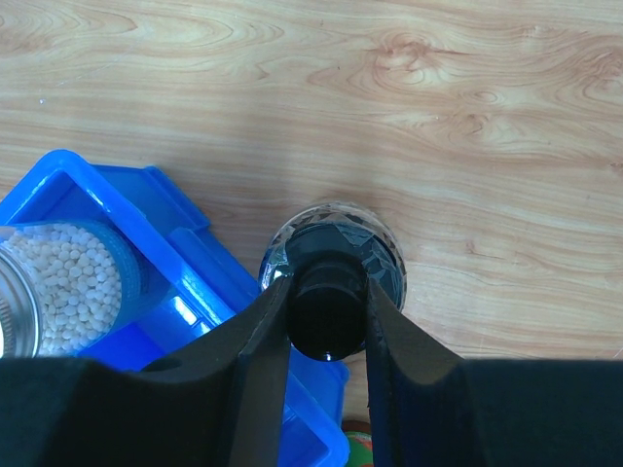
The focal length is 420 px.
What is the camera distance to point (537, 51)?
0.24m

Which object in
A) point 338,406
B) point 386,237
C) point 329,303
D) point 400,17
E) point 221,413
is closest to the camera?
point 221,413

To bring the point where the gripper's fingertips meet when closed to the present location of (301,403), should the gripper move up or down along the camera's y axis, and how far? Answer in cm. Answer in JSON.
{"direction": "down", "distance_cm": 6.0}

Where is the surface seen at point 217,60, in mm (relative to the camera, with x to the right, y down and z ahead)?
(-58, -108, 266)

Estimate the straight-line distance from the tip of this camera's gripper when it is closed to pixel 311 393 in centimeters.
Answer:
7.9

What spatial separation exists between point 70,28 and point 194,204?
137 millimetres

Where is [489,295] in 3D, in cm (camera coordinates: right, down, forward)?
(11.4, 3.9, 25.9)

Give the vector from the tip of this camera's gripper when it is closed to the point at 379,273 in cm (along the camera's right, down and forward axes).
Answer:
(2.0, -0.3, 0.7)

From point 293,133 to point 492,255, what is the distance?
14.7 centimetres

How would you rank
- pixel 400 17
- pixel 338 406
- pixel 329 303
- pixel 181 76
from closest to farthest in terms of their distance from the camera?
pixel 329 303
pixel 338 406
pixel 400 17
pixel 181 76

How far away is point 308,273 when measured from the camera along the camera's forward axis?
0.447 feet

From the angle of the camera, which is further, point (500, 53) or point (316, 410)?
point (500, 53)

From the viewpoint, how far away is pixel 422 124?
9.93 inches

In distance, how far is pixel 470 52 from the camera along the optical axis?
24.3cm

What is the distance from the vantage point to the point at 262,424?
91 millimetres

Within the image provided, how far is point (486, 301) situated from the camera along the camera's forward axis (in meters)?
0.26

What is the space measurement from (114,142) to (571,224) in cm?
29.7

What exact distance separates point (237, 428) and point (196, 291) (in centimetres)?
13.2

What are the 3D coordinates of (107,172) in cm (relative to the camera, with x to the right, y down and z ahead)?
(-10.2, -3.0, 21.7)

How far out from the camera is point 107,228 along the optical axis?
7.91 inches

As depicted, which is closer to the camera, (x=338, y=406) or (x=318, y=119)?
(x=338, y=406)

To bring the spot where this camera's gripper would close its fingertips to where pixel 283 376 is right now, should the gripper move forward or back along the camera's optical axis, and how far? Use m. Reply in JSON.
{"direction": "back", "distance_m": 0.031}

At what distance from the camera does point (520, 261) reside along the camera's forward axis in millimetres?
253

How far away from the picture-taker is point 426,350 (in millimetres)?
80

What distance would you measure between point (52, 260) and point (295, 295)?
9.5 cm

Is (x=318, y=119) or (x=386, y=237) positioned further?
(x=318, y=119)

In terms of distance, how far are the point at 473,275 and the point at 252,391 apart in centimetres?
21.2
